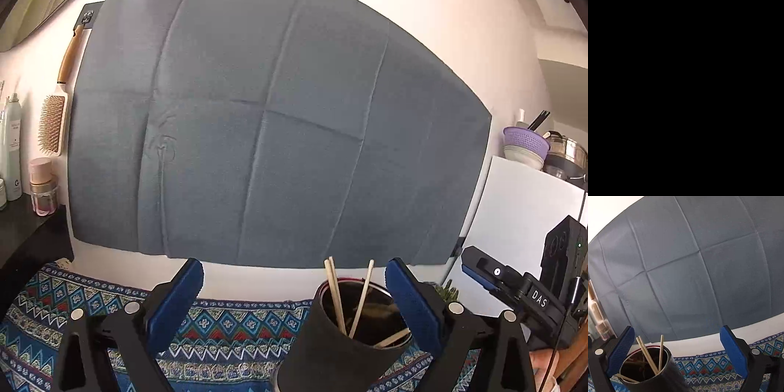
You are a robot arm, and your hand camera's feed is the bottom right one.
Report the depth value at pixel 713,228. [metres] About 0.334 metres
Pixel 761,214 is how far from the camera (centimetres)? About 27.8 centimetres
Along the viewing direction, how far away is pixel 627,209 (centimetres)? About 36.4 centimetres
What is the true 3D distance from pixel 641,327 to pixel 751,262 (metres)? About 0.520 metres
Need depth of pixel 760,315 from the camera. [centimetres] About 38.0 centimetres
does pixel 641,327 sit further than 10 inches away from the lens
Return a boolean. True
